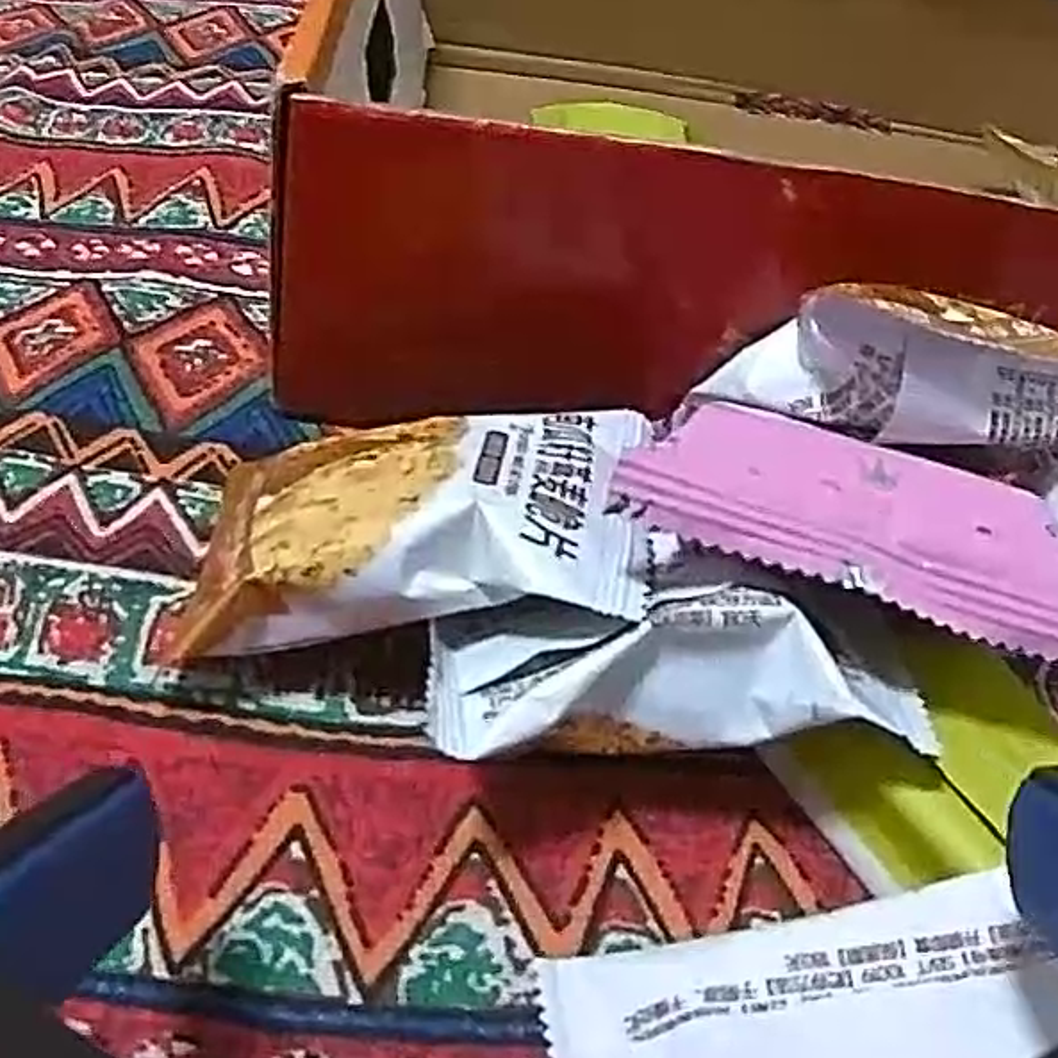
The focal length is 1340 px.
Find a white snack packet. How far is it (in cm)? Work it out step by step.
Pixel: (730, 664)
Opposite edges: (433, 650), (893, 643)
Span in the image = √((893 − 433)² + (650 − 643)²) = 460 px
Real span ≈ 7.1 cm
Distance from the camera = focal length × real span ÷ span in the image = 1340 × 7.1 ÷ 460 = 20.7 cm
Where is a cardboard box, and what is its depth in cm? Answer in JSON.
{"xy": [462, 254], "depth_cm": 24.7}
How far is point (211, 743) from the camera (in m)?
0.197
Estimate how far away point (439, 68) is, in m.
0.443
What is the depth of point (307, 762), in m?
0.197
